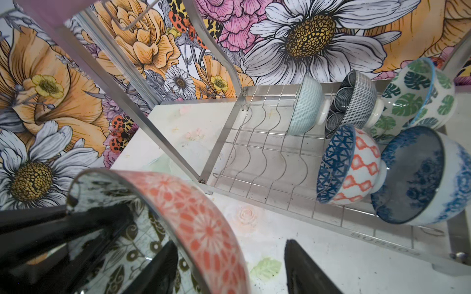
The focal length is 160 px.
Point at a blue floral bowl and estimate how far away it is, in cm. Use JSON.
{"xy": [424, 193], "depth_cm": 21.9}
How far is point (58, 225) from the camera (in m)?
0.09
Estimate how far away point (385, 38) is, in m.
0.33
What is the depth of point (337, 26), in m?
0.34
